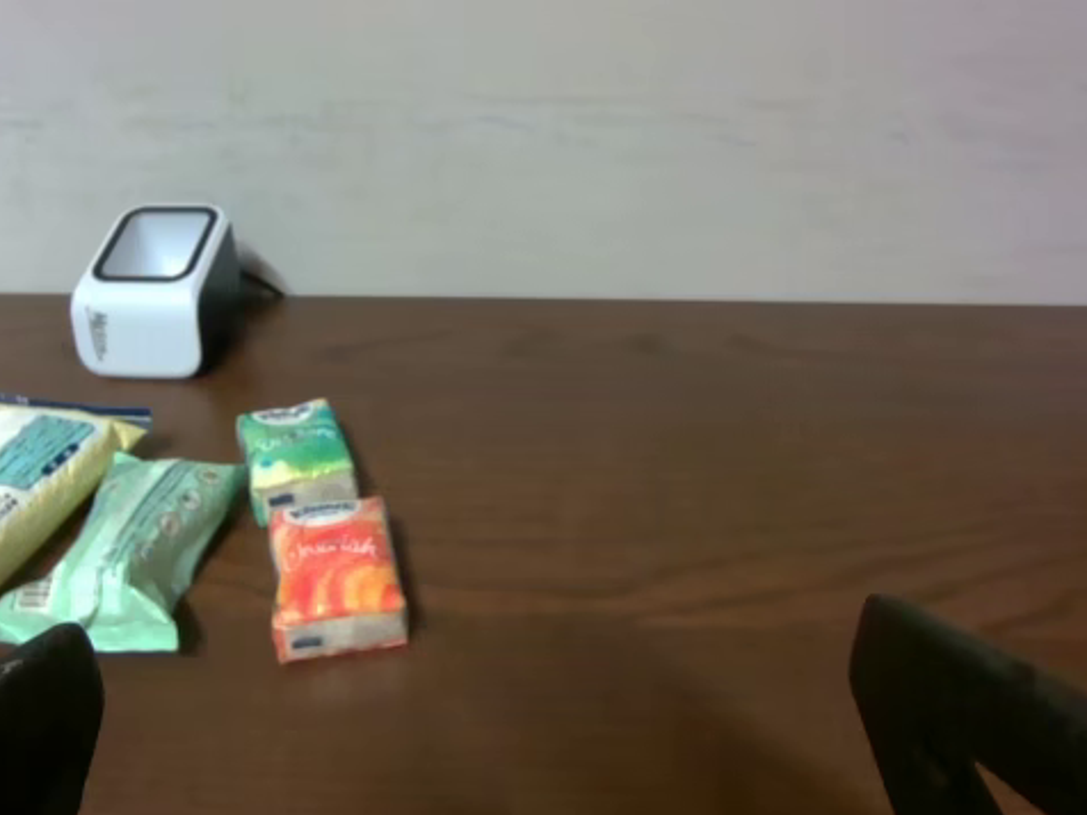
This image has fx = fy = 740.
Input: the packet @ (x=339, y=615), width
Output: 4.6 centimeters
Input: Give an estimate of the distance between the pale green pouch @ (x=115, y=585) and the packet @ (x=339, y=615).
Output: 9.0 centimeters
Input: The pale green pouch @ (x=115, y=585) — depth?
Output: 29.1 centimeters
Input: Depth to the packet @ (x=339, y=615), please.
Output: 28.7 centimeters
